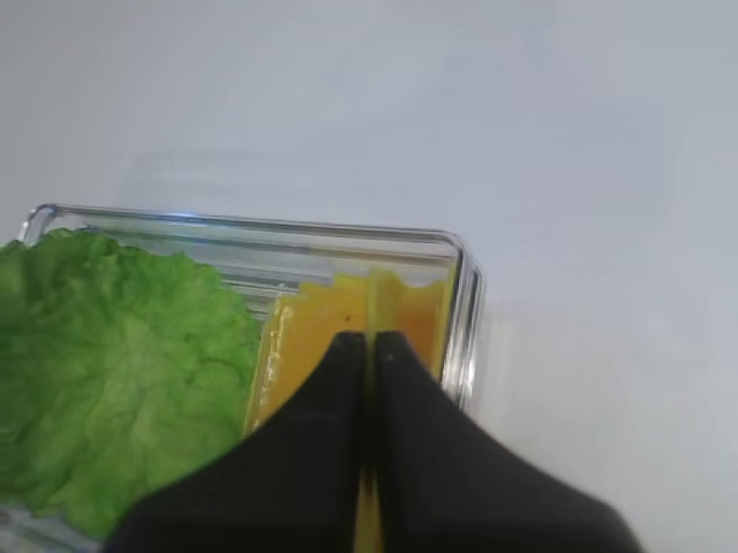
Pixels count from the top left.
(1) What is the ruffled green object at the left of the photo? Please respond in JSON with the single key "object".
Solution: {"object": "lettuce leaf"}
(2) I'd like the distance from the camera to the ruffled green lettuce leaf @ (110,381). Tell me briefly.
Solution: The ruffled green lettuce leaf @ (110,381) sits about 24.4 cm away.
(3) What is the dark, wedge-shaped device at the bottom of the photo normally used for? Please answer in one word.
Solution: Gripping
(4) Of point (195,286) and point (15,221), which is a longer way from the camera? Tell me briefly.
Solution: Point (15,221), it's more distant.
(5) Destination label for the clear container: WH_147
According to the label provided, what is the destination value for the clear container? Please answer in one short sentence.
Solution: The destination value for the clear container is WH_147.
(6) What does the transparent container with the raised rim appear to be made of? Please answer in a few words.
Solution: Clear plastic
